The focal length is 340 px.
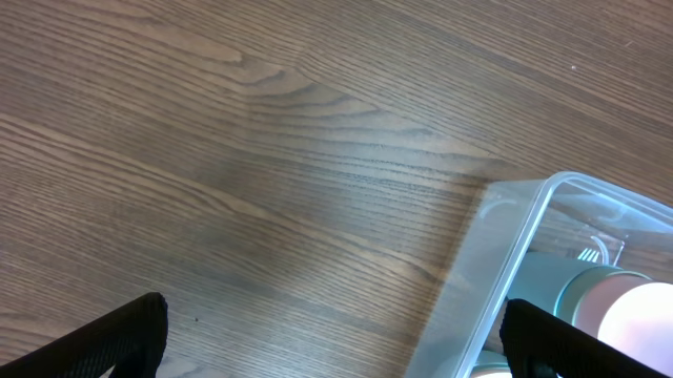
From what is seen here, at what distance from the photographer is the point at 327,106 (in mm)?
312

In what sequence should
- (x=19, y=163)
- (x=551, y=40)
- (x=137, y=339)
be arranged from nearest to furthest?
(x=137, y=339)
(x=19, y=163)
(x=551, y=40)

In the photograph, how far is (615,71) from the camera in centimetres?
33.5

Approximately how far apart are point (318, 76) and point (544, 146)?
0.755 feet

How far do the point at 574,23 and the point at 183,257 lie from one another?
433mm

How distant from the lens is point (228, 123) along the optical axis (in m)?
0.305

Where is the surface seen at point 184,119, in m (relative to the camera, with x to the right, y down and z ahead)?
(-0.136, -0.063, 0.301)

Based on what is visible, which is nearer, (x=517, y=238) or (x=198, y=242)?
(x=517, y=238)

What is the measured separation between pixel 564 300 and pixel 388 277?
5.59 inches

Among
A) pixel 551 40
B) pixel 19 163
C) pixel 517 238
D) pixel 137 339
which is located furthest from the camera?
pixel 551 40

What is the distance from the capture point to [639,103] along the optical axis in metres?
0.339

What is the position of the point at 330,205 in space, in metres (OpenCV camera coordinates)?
(-0.007, 0.014, 0.318)

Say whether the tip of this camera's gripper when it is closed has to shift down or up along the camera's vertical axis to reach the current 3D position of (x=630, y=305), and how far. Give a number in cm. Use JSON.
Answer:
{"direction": "down", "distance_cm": 3.8}

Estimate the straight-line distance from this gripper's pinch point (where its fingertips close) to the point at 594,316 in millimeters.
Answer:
210

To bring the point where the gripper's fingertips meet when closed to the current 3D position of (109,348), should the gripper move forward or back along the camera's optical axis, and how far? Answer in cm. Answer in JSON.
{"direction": "back", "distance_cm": 2.4}

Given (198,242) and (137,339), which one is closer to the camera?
(137,339)

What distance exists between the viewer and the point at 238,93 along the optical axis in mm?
304

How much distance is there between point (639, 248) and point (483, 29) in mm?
277

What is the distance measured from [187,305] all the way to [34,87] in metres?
0.229

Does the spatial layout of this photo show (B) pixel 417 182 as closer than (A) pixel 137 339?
No

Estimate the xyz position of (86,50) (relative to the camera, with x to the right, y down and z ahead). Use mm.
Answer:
(-216, -120, 290)

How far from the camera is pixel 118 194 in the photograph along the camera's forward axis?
11.80 inches

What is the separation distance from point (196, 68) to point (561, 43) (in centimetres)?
34.5

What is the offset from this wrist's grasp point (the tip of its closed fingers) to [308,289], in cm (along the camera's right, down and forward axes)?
(-2.7, 6.0, 22.6)

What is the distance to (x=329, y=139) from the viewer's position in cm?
31.4

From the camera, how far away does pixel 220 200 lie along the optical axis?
0.308m

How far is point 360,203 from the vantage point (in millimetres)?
321
